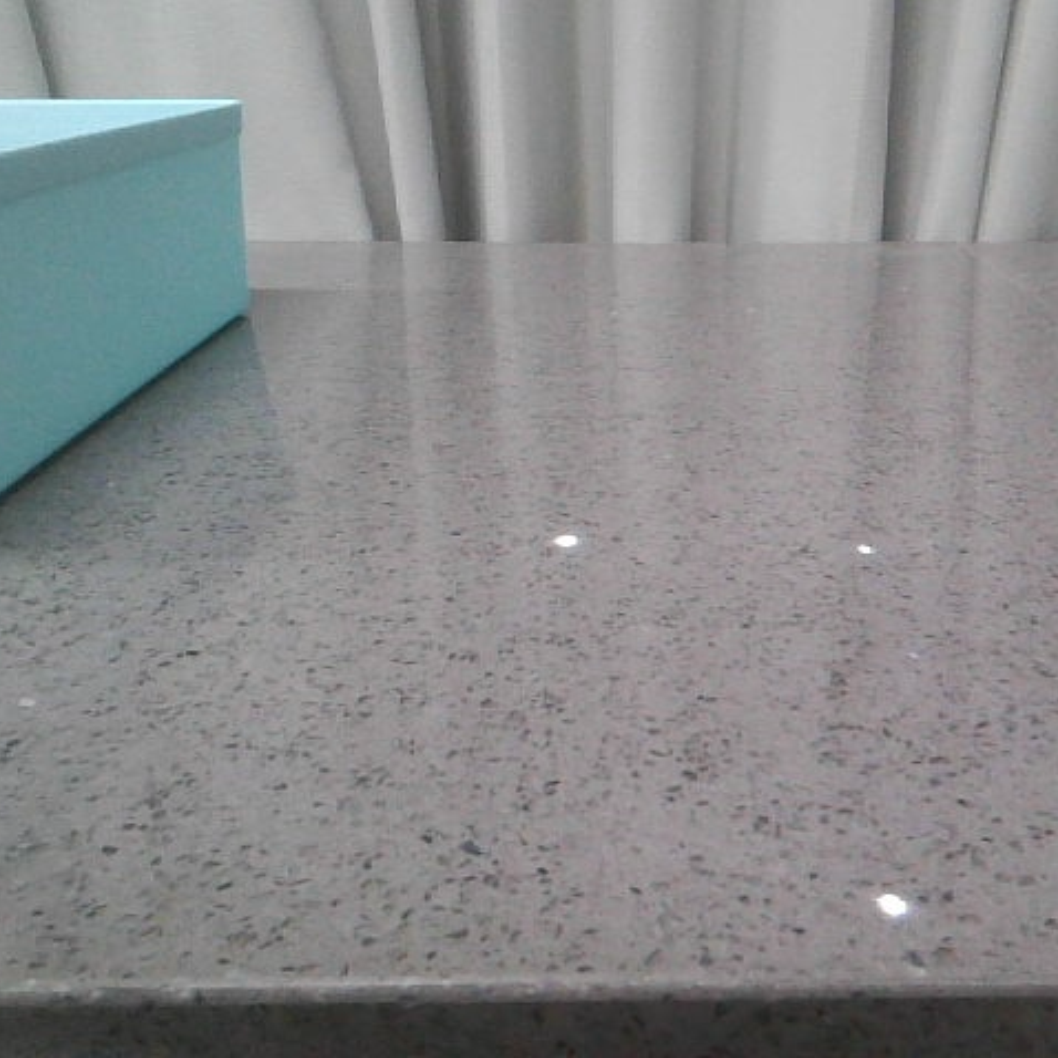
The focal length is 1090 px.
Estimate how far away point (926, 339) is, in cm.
77.6
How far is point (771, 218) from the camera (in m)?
0.765
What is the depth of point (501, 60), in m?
0.722
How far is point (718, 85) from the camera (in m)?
0.794
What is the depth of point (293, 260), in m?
0.756
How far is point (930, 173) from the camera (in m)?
0.748
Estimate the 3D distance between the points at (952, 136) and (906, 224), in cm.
6.8
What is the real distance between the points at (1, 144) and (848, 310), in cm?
50.9
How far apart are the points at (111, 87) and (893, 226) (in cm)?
54.6
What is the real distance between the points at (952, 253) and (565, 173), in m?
0.289
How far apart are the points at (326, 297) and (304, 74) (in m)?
0.144
